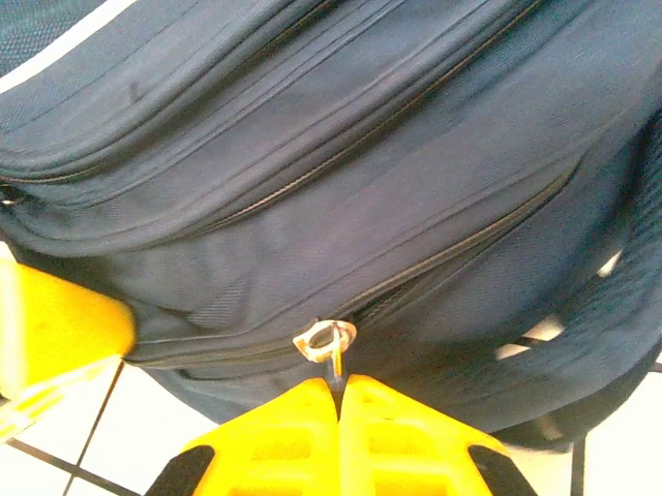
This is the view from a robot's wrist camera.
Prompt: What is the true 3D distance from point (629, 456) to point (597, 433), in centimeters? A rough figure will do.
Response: roughly 1 centimeter

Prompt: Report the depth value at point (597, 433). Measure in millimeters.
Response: roughly 140 millimeters

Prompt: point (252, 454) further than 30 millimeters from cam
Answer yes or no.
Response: yes

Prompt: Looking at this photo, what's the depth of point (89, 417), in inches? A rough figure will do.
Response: roughly 8 inches

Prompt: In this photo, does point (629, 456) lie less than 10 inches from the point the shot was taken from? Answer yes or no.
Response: yes

